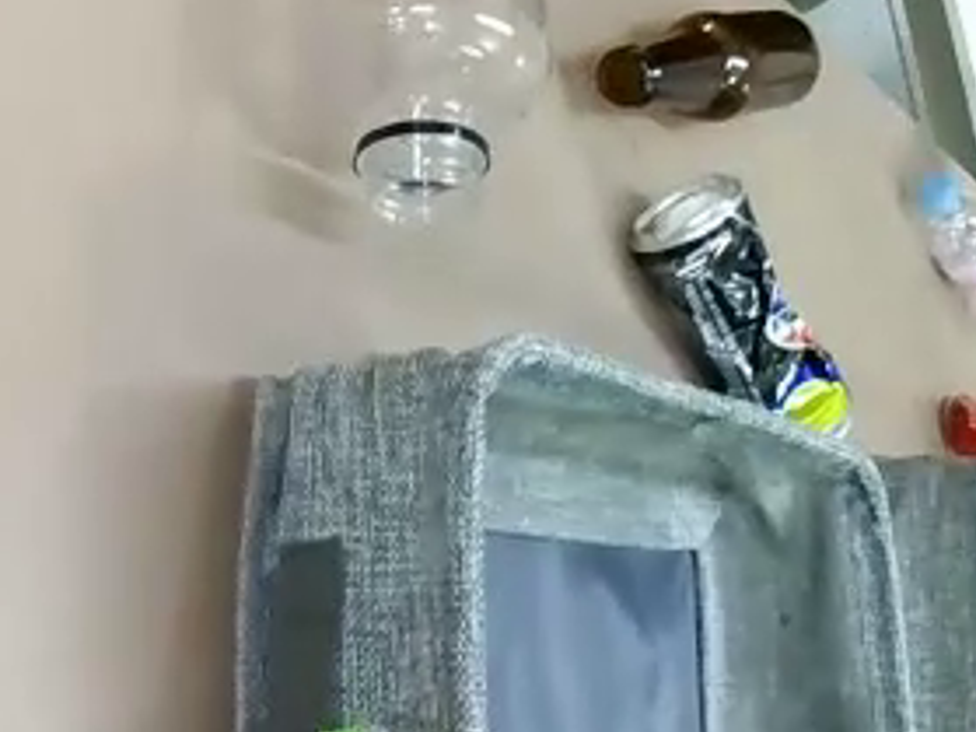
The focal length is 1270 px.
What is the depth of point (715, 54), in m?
0.576
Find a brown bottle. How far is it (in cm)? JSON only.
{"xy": [722, 64], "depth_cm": 57.7}
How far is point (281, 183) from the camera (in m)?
0.392
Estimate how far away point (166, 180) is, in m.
0.354
